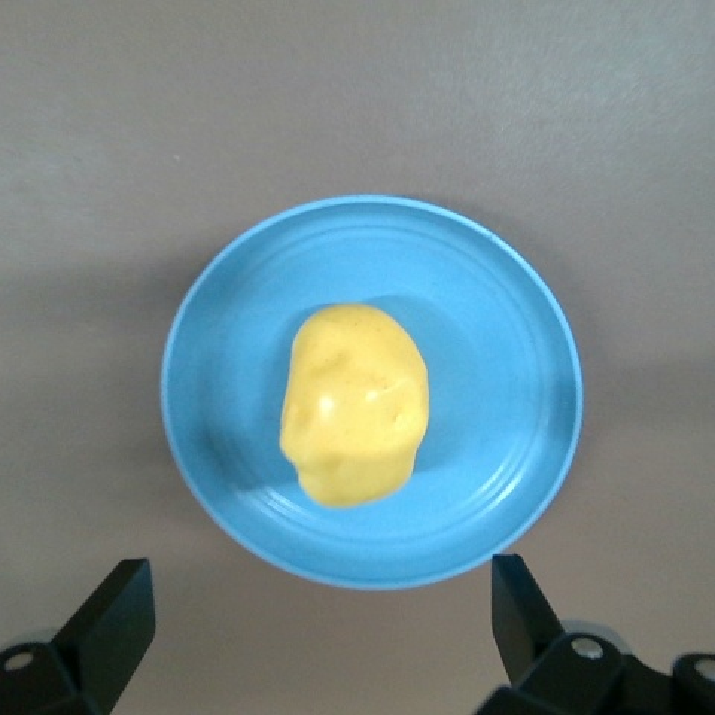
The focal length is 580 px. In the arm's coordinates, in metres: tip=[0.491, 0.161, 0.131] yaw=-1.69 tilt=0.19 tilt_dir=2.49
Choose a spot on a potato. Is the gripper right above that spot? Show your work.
Potato: pixel (355, 402)
Going straight down, the gripper lands at: (351, 450)
Offset right in the image ≈ 0.002 m
Offset up in the image ≈ 0.019 m
Image right, in the arm's axes = (cos(yaw), sin(yaw)) = (cos(-1.69), sin(-1.69)) = (-0.119, -0.993)
Image up, in the arm's axes = (-sin(yaw), cos(yaw)) = (0.993, -0.119)
Move = offset right × image right + offset up × image up = 0.002 × (-0.119, -0.993) + 0.019 × (0.993, -0.119) = (0.019, -0.004) m
Goal = tip + move = (0.491, 0.161) + (0.019, -0.004) = (0.510, 0.157) m
Distance to move = √(0.019² + (-0.004)²) = 0.019 m
Lined up (within 0.02 m)? 0.019 < 0.02, so yes
